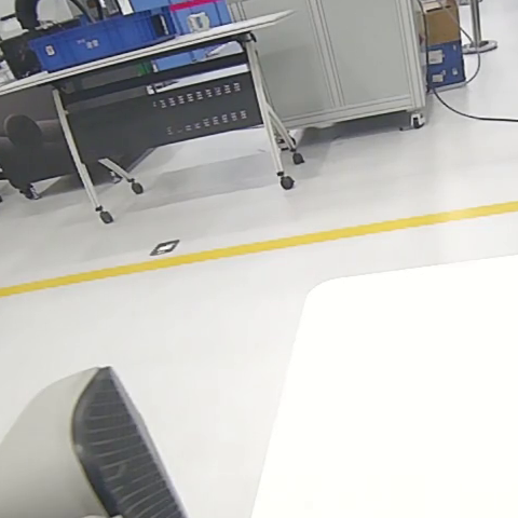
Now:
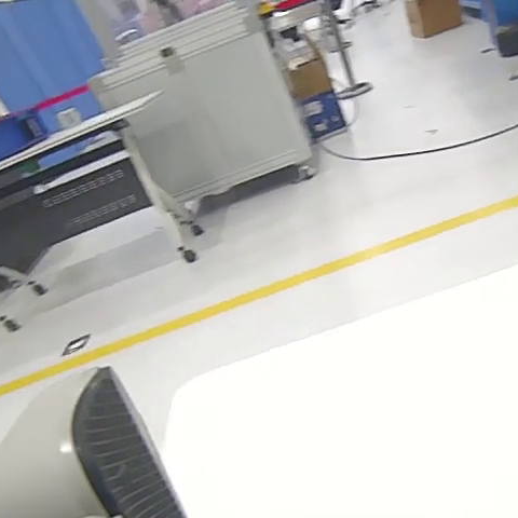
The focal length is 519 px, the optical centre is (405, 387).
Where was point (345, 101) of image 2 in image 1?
[469, 56]
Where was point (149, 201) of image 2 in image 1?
[260, 119]
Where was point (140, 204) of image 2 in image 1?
[250, 121]
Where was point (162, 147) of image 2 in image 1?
[280, 68]
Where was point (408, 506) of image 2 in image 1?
out of view
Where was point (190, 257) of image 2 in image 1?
[287, 184]
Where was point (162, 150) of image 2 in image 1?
[280, 72]
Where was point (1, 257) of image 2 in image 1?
[107, 149]
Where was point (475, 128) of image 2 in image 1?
out of view
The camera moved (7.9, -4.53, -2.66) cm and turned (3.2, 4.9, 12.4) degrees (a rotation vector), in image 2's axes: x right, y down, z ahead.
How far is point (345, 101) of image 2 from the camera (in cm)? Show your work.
In image 1: (469, 56)
Lens distortion: too large to triangulate
Estimated depth: about 404.7 cm
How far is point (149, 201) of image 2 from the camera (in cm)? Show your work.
In image 1: (260, 119)
Lens distortion: too large to triangulate
Estimated depth: about 245.1 cm
